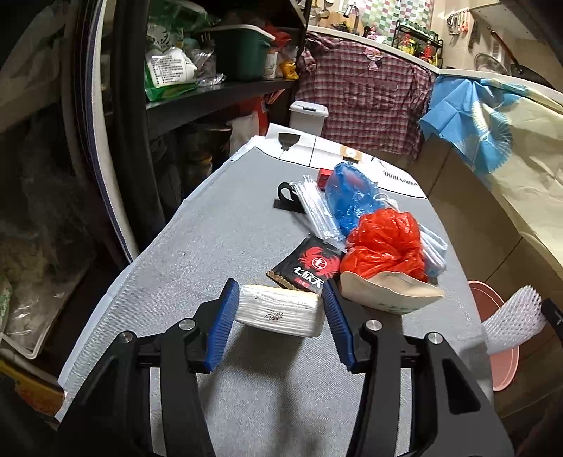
The depth of the spot at (248,51) is 41.5 cm.
Of the spot at (279,282) and the spot at (305,136), the lower depth value goes to the spot at (279,282).
Relative to the camera, the spot at (425,253) sits at a depth of 21.7 cm.
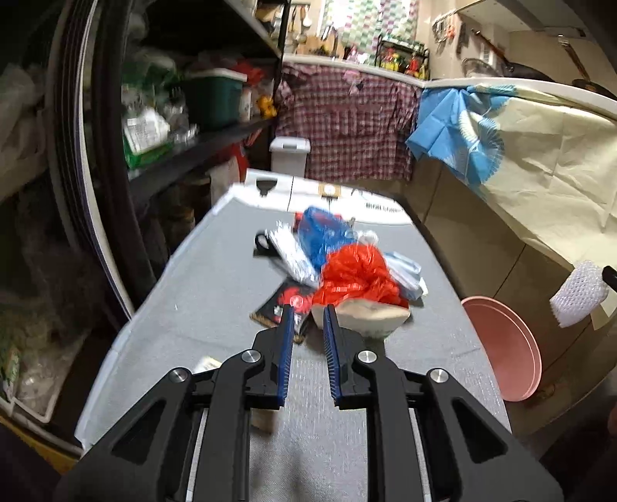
The depth of the spot at (189,220) is 54.4 cm.
Of the spot at (290,245) and the spot at (334,451), the lower depth value goes to the spot at (334,451).
Relative to the camera, the spot at (364,291) sits at a depth of 25.9 cm.
